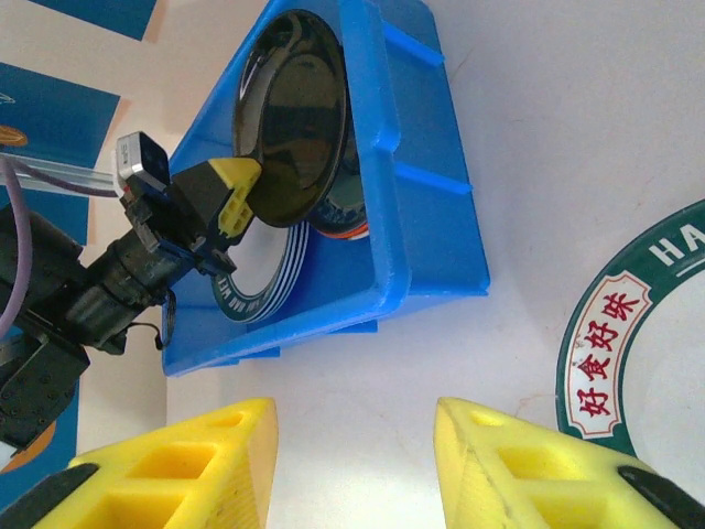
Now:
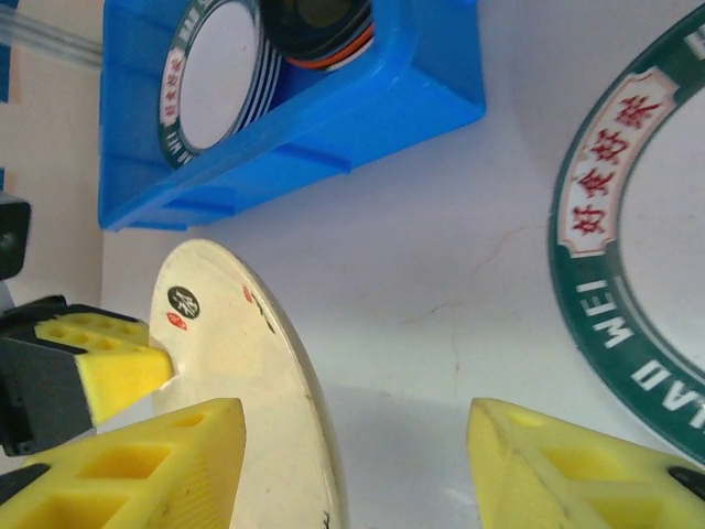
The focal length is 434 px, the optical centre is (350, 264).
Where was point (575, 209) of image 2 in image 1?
[579, 392]
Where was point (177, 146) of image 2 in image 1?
[226, 291]
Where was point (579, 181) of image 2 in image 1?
[579, 366]
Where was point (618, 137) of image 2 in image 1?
[607, 327]
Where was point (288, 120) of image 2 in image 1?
[314, 326]
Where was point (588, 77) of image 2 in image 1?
[576, 261]
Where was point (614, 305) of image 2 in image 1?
hidden
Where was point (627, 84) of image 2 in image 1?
[605, 283]
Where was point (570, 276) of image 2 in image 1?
hidden
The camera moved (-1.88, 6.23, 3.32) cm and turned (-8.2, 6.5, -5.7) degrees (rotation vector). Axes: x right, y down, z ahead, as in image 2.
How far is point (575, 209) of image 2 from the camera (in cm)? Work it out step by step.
Same point in image 1: (579, 392)
Lens distortion: small
Corrected for the turn = (579, 392) rotated by (8.2, -6.5, 5.7) degrees = (504, 340)
Disparity in y = 340 - 209 = 131 px
Pixels from centre = 340 - 264 = 76 px
Depth = (focal length · move down - pixels from centre · move ahead) / disparity = (434 · 6.23 - 76 · 3.32) / 131 = (2703.82 - 252.32) / 131 = 2451.5 / 131 = 18.7 cm
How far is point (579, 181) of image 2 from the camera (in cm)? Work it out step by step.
Same point in image 1: (579, 366)
Lens distortion: small
Corrected for the turn = (579, 366) rotated by (8.2, -6.5, 5.7) degrees = (507, 317)
Disparity in y = 317 - 181 = 136 px
Pixels from centre = 317 - 264 = 53 px
Depth = (focal length · move down - pixels from centre · move ahead) / disparity = (434 · 6.23 - 53 · 3.32) / 136 = (2703.82 - 175.96) / 136 = 2527.86 / 136 = 18.6 cm
